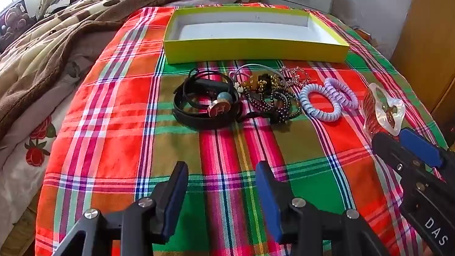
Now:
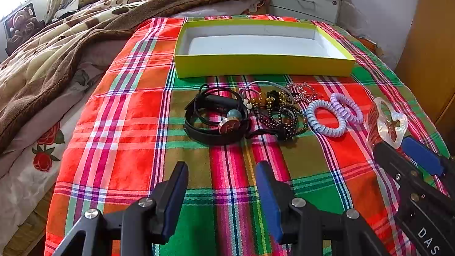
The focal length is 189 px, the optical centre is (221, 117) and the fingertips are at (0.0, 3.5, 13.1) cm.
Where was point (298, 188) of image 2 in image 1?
[293, 174]
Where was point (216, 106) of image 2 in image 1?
[206, 89]
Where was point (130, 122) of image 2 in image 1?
[119, 109]
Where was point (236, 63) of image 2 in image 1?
[227, 48]
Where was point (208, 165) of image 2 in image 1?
[198, 150]
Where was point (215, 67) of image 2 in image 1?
[206, 52]
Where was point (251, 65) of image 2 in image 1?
[242, 50]
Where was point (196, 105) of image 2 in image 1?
[185, 89]
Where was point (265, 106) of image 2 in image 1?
[256, 90]
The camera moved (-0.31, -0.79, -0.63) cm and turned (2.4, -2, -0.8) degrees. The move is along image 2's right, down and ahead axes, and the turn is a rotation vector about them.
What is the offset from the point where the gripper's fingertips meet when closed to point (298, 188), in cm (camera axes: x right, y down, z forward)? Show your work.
In image 1: (293, 174)
Lens distortion: too large to triangulate
Estimated depth ≈ 14.2 cm
Right of the camera ≈ 6.6 cm
Down from the camera ≈ 6.0 cm
From the fingertips = (right, down, depth) - fingertips = (6.6, 6.0, 14.2) - (0.0, 3.5, 13.1) = (6.6, 2.5, 1.1) cm
Between the fingers? no
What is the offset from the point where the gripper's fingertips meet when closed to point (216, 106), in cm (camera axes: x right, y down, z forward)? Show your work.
In image 1: (206, 89)
Lens distortion: small
Corrected for the turn = (206, 89) rotated by (-2.4, 2, 0.8) degrees = (213, 97)
Parallax in y = 97 - 106 = -9 px, too small to triangulate
Estimated depth ≈ 19.7 cm
Right of the camera = (x - centre x) × depth / focal length = (216 - 221) × 19.7 / 189 = -0.5 cm
Down from the camera = (y - centre y) × depth / focal length = (106 - 117) × 19.7 / 189 = -1.1 cm
From the fingertips = (right, down, depth) - fingertips = (-0.5, -1.1, 19.7) - (0.0, 3.5, 13.1) = (-0.5, -4.6, 6.6) cm
Between the fingers? no
